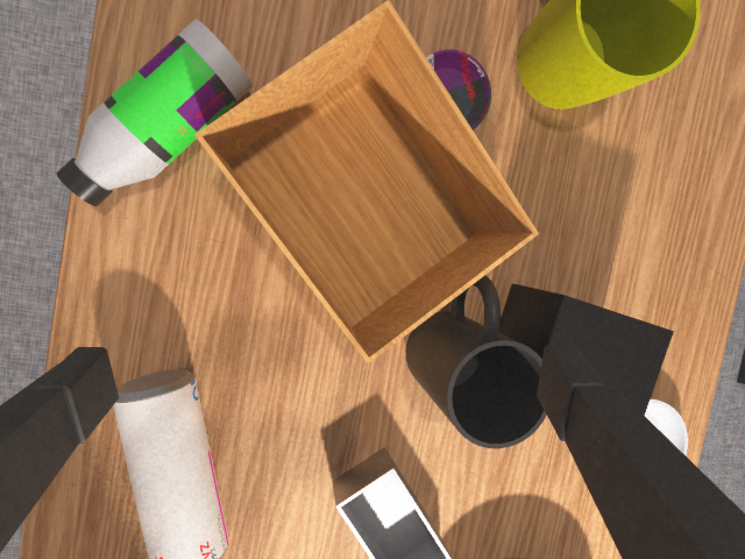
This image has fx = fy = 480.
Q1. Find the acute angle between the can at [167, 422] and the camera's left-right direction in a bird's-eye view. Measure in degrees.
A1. around 81°

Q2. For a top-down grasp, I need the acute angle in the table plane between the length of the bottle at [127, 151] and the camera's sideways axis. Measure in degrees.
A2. around 43°

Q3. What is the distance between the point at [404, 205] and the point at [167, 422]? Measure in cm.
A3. around 22.5 cm

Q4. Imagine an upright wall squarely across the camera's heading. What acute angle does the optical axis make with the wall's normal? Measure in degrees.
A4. around 80°

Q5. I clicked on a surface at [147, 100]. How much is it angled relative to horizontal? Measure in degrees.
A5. around 4°

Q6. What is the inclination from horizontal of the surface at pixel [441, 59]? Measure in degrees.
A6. around 42°

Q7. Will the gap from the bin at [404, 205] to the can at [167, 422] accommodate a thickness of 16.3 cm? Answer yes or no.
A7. no

